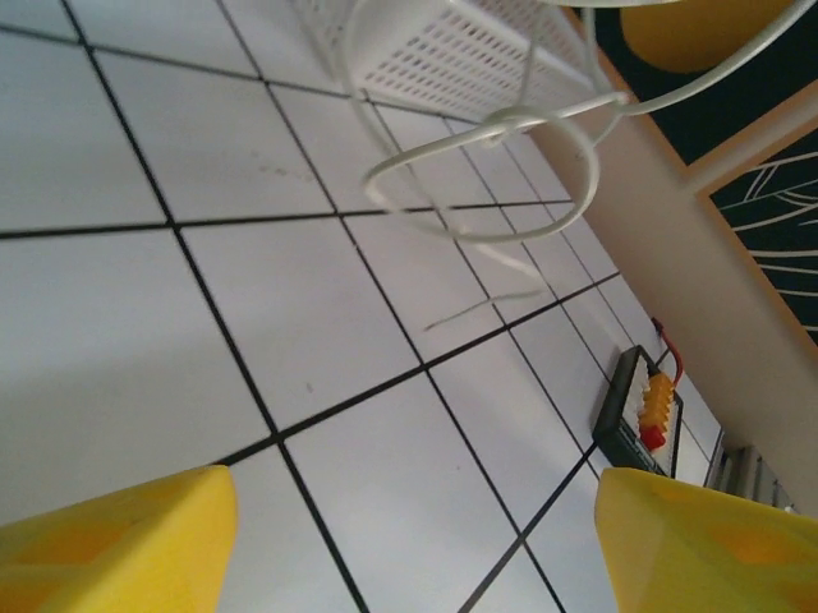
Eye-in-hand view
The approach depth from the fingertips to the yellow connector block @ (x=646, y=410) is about 246 millimeters.
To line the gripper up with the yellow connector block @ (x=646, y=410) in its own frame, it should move 183 millimeters to the right and 171 millimeters down.
